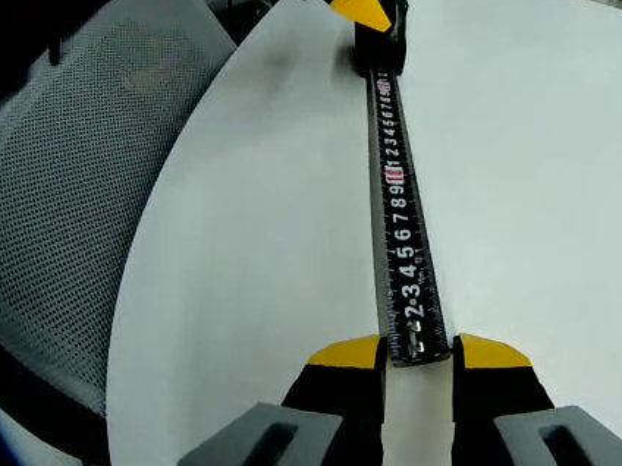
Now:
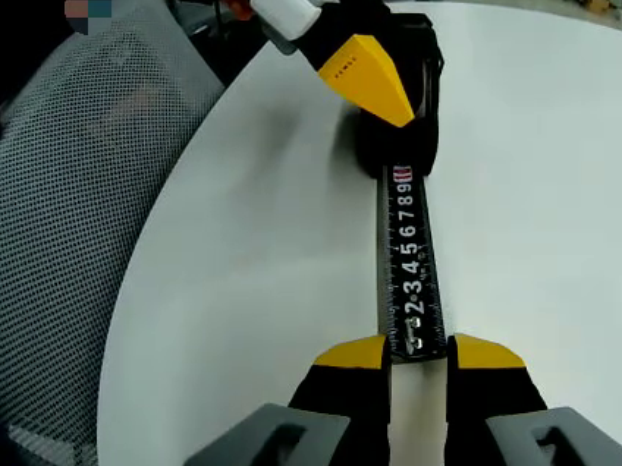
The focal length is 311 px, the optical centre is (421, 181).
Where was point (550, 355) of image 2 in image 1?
[492, 167]
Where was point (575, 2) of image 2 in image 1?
out of view
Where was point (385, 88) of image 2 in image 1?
[372, 10]
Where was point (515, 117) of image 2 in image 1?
[464, 47]
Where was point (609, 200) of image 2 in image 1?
[535, 90]
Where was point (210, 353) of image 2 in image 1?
[245, 187]
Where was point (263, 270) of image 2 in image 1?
[287, 133]
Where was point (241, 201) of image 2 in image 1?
[267, 102]
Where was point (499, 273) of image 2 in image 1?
[450, 122]
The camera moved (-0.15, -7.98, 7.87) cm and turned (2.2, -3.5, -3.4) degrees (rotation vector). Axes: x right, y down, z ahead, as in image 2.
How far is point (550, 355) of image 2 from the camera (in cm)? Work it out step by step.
Match in image 1: (492, 167)
Lens distortion: too large to triangulate
Depth by eye ≈ 12.0 cm
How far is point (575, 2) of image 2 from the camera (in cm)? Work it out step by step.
Match in image 1: out of view, so can't triangulate
Depth by eye ≈ 337.8 cm
